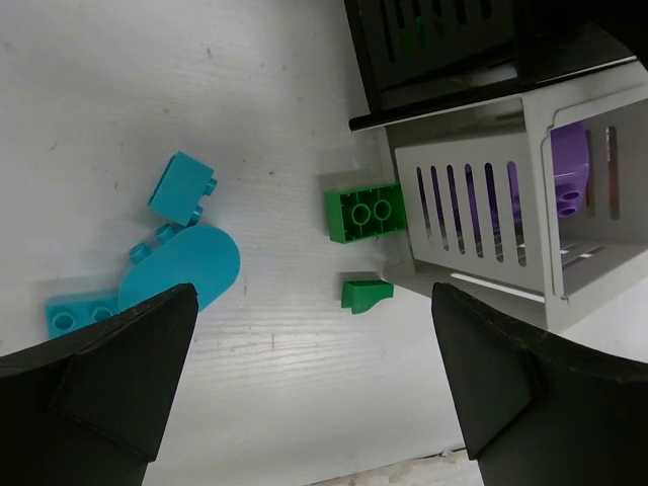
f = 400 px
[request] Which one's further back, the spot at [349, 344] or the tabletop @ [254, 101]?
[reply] the spot at [349, 344]
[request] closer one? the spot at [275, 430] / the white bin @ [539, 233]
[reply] the white bin @ [539, 233]
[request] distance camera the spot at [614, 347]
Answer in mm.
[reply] 439 millimeters
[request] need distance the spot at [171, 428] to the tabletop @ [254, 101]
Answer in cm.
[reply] 20.0 centimeters
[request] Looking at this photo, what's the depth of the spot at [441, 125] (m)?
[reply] 0.220 meters
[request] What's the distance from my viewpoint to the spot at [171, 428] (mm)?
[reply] 235 millimeters
